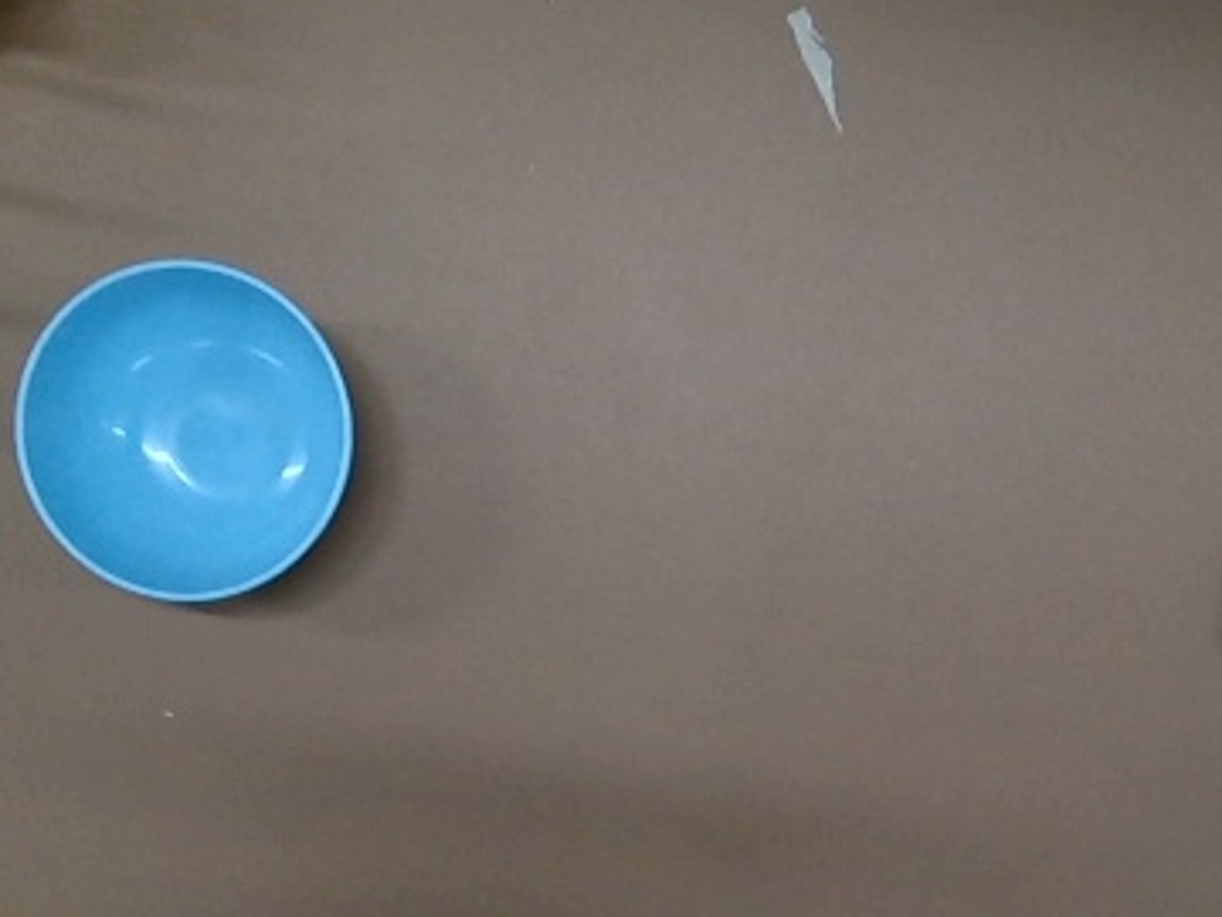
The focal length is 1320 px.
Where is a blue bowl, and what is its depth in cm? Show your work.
Pixel: (181, 392)
Edges: (184, 263), (184, 599)
Size in pixels = 599 - 263 = 336 px
True size ≈ 13.4 cm
Distance from the camera = focal length · true size / size in pixels = 1320 · 13.4 / 336 = 52.6 cm
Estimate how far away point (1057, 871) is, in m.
0.581
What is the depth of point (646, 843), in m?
0.581
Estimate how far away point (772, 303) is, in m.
0.564
